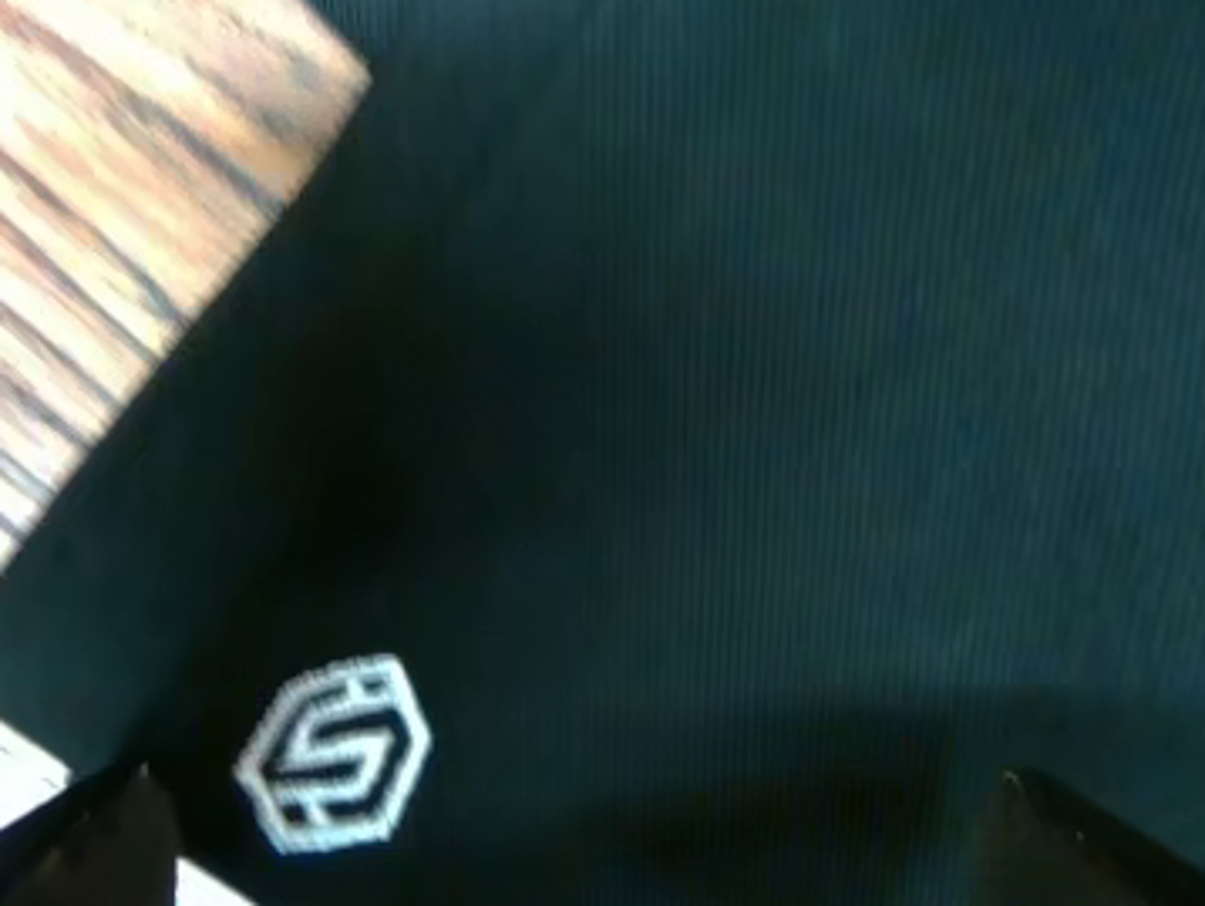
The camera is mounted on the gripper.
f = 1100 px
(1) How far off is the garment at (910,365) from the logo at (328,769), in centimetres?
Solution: Approximately 7.0 centimetres
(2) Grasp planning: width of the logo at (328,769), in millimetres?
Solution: Approximately 19 millimetres
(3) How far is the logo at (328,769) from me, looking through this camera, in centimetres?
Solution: Approximately 10.7 centimetres
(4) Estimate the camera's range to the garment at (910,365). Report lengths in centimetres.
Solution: Approximately 10.7 centimetres
